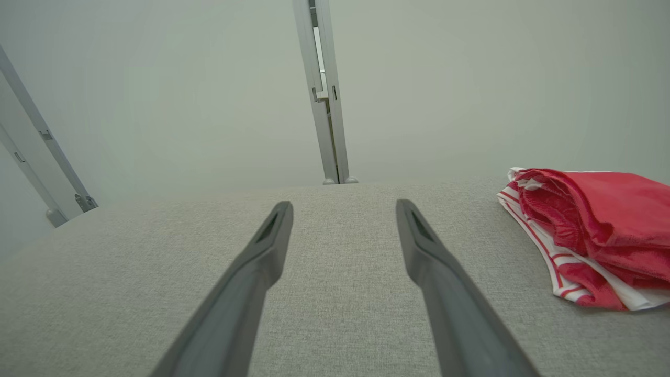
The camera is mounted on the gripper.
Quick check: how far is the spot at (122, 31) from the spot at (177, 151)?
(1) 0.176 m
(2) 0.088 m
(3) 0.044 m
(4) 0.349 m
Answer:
4
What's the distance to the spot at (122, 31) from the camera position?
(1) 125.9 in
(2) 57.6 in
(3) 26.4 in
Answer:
3
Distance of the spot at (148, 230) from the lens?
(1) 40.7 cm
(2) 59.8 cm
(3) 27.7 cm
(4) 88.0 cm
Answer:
1
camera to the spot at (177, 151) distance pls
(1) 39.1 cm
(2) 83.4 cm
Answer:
2
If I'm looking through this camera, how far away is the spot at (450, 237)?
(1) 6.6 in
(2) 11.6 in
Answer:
2
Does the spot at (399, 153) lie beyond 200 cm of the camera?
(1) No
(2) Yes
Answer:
1
